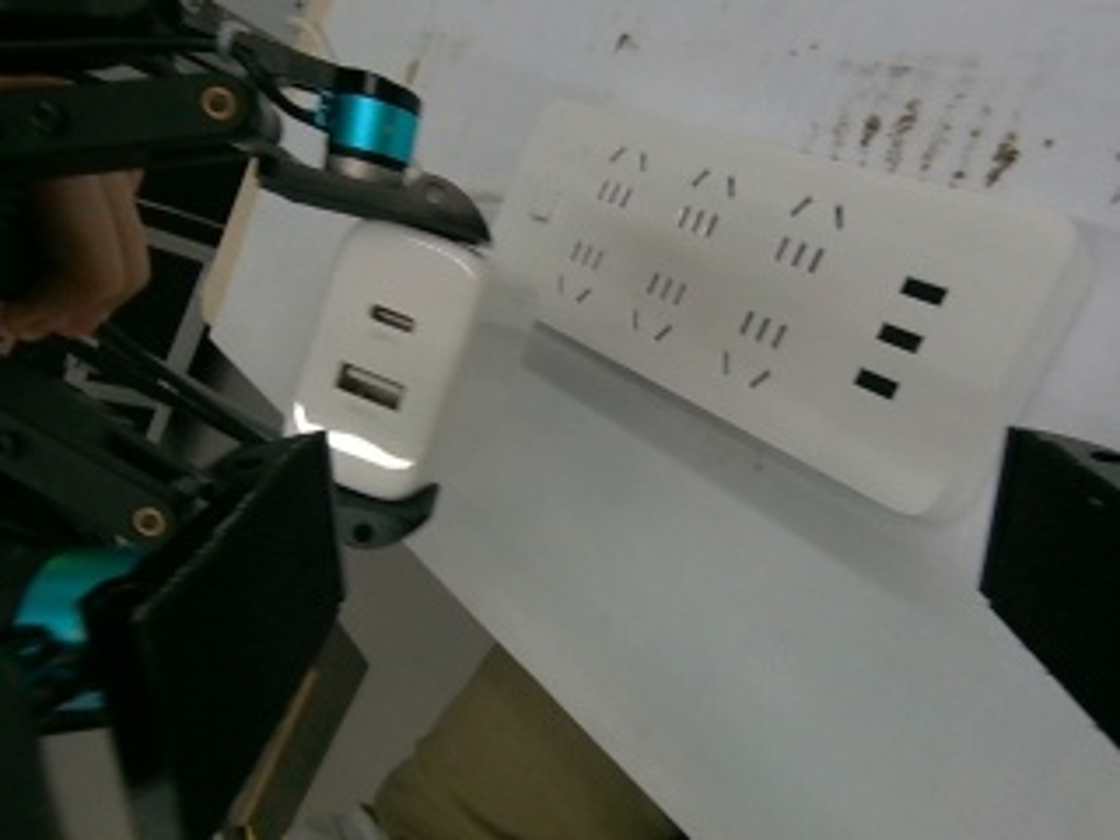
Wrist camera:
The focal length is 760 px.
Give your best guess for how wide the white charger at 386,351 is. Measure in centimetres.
Looks like 2.5 cm.
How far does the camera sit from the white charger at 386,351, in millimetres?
The depth is 131 mm.
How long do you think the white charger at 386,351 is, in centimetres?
4.5 cm end to end.
